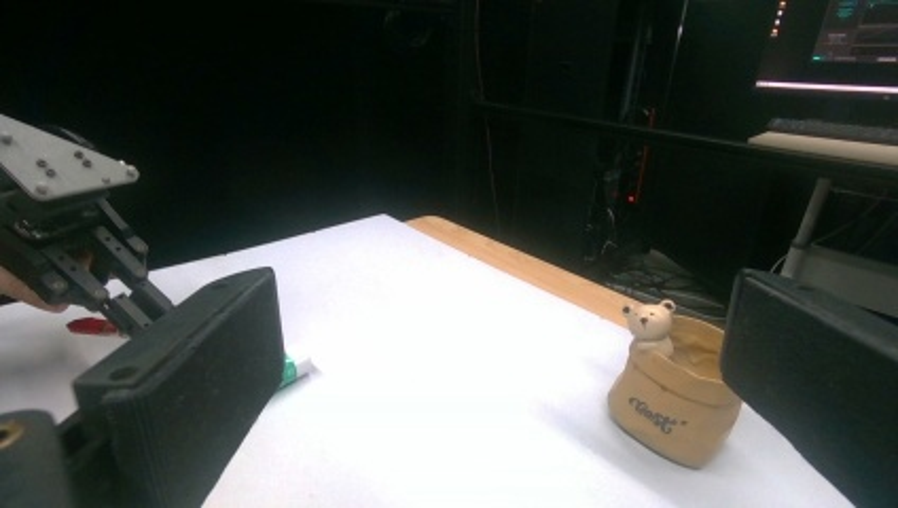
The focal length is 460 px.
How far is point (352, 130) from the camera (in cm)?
134.1
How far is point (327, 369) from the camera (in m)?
0.392
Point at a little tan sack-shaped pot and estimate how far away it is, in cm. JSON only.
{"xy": [674, 407], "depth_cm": 29.4}
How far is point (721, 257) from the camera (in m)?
1.691
